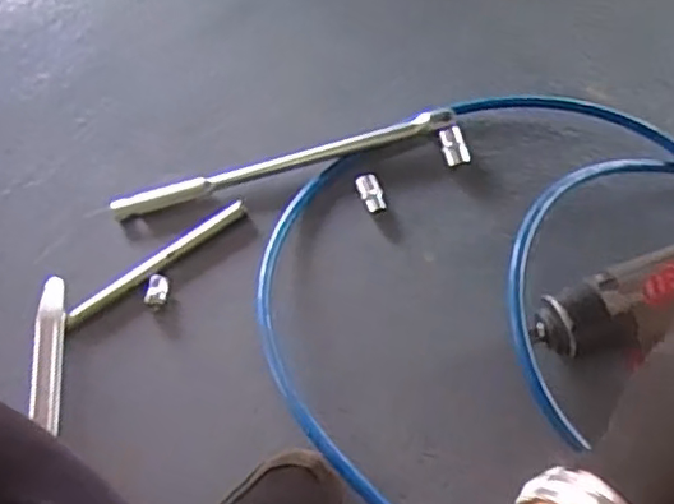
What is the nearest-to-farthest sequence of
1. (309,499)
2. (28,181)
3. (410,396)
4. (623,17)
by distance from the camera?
(309,499), (410,396), (28,181), (623,17)

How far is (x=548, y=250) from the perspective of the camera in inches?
30.92

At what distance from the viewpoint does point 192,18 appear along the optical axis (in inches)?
32.35

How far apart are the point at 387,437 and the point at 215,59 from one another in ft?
1.433

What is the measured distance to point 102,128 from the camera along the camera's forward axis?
2.586 ft

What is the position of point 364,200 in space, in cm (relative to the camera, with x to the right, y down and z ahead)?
(2.7, -5.1, 75.4)

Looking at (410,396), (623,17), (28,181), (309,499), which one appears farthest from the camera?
(623,17)

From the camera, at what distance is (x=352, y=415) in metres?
0.675

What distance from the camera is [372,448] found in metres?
0.669

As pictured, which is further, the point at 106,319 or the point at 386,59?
the point at 386,59

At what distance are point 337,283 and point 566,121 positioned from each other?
0.308 meters

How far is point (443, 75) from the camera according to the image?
2.728 feet

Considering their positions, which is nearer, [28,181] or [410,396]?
[410,396]

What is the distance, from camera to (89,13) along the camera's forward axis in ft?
2.798

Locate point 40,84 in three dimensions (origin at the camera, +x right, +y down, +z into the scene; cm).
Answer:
(-31.8, -17.9, 80.7)

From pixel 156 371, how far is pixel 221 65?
33.6cm

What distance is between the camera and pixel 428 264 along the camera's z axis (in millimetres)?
736

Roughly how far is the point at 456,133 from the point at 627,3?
27.2 centimetres

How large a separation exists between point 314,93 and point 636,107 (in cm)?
34.6

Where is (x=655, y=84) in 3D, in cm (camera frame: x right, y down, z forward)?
(34.5, -18.1, 81.9)

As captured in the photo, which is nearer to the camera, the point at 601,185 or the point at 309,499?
the point at 309,499

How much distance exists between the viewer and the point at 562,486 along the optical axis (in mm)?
335

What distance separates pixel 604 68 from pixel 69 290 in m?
0.610
